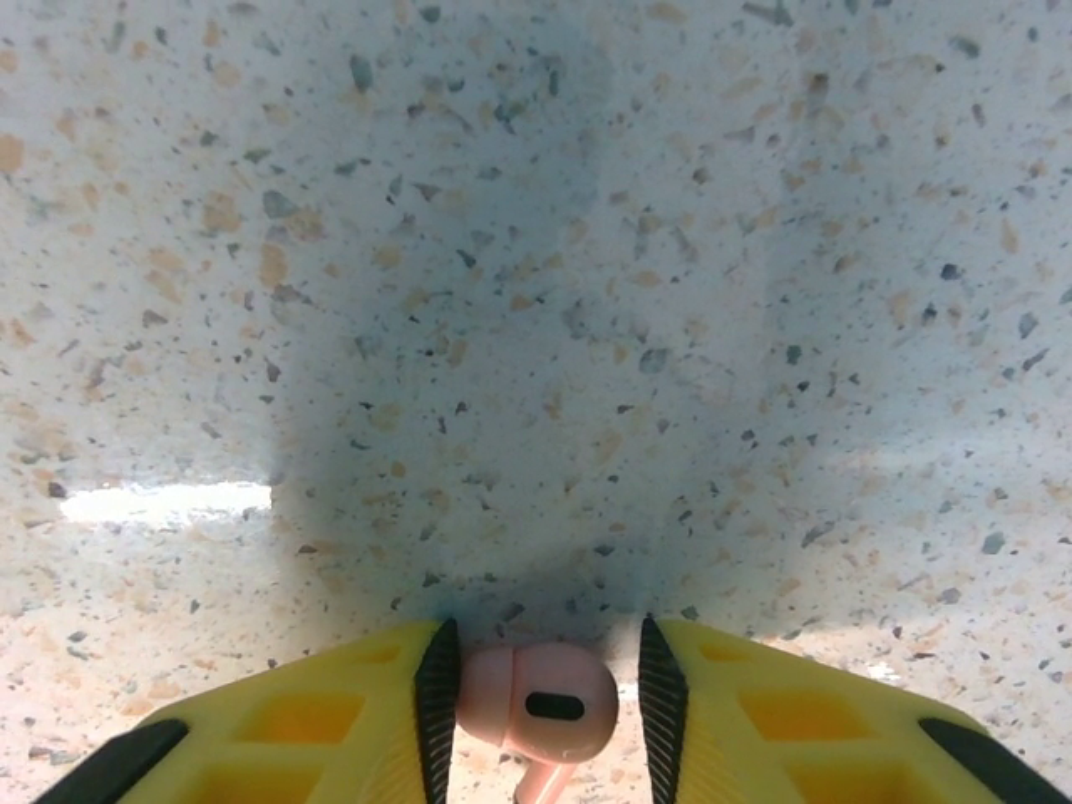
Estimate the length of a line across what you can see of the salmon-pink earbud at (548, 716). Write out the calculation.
Actual size ≈ 1.8 cm
Opposite edges: (498, 647), (580, 761)
Apparent size = √((580 - 498)² + (761 - 647)²) = 140 px
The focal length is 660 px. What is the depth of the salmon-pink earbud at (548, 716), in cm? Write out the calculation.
Depth = focal length · actual size / apparent size = 660 · 1.8 / 140 = 8.5 cm
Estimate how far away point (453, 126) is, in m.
0.067
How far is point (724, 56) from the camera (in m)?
0.067
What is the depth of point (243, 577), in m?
0.085
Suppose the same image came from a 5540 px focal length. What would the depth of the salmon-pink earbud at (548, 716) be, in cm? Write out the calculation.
Depth = focal length · actual size / apparent size = 5540 · 1.8 / 140 = 71.2 cm
